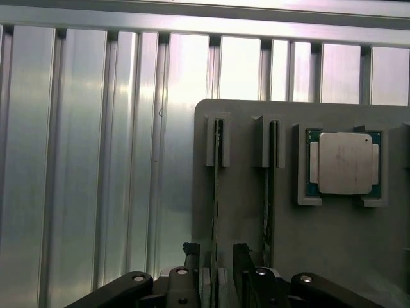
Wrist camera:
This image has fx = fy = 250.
The camera is separated from the ribbed aluminium table located at x=96, y=160 by 19.1cm.
To grasp the square silver chip located at x=345, y=164, the gripper must open about 3.8cm.
The scene depth at the square silver chip located at x=345, y=164 is 17.3cm.
